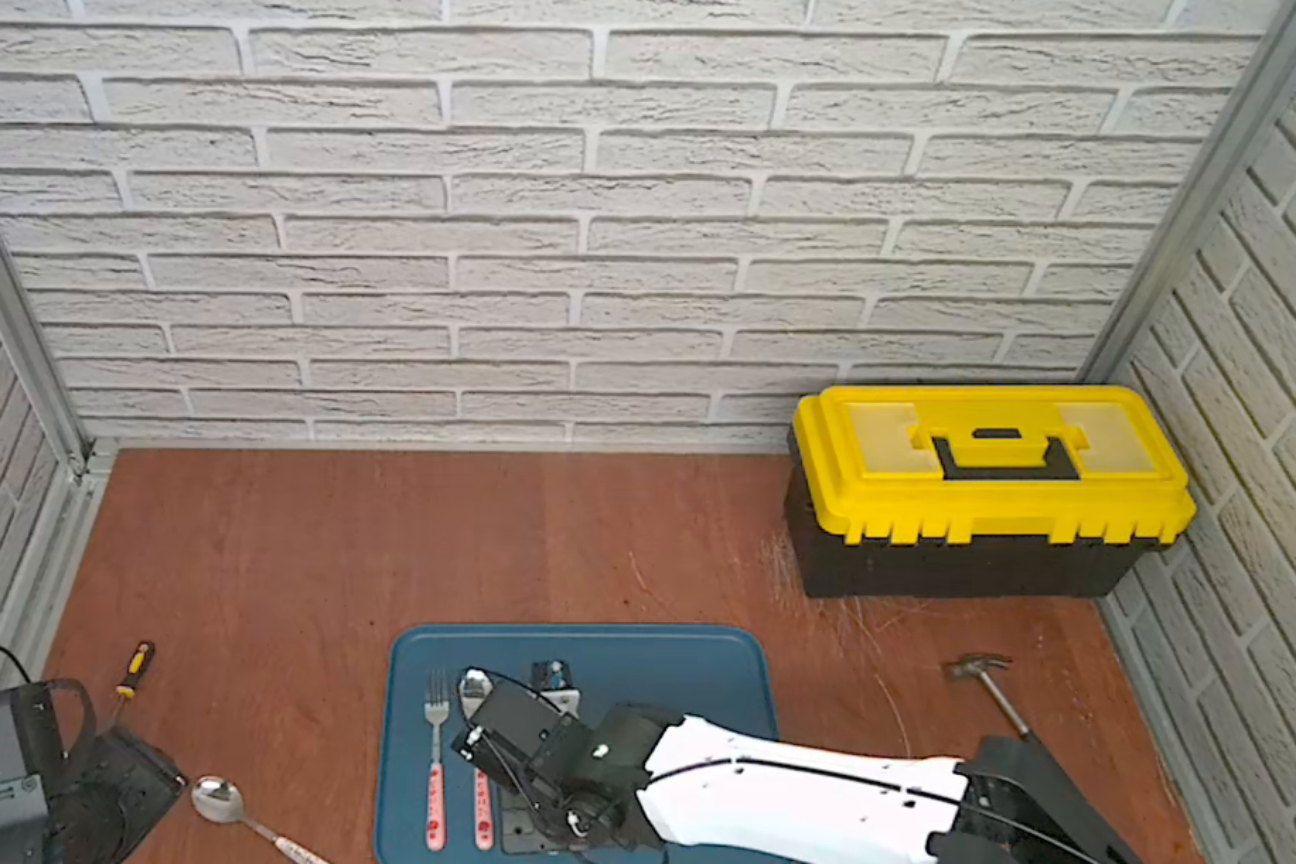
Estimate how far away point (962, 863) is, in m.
0.47
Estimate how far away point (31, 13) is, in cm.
87.2
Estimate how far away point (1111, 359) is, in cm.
112.3
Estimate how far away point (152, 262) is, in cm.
107.4
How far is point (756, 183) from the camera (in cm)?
99.9
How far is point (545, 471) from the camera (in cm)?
121.8
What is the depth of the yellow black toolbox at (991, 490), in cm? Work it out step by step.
True span ≈ 22.0 cm
Edges: (991, 385), (991, 596)
Span in pixels = 596 - 385 = 211 px
Focal length ≈ 1020 px
Distance from the camera = focal length * true span / span in pixels = 1020 * 22.0 / 211 = 106.4 cm
